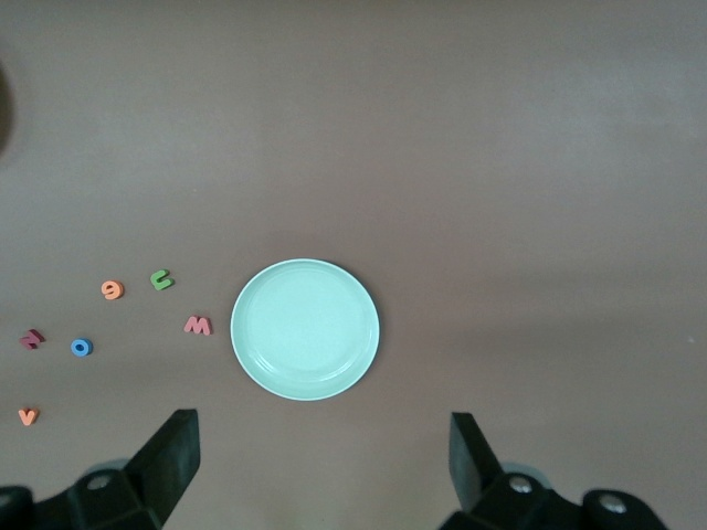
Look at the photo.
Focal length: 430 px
How much larger is the depth of the point at (194, 490) than that of the point at (223, 72)?
Answer:
4.1 inches
Length of the straight line joining the point at (223, 72) and the point at (129, 180)?
Answer:
7.4 inches
Camera distance of the point at (129, 180)?
Answer:
22.1 inches
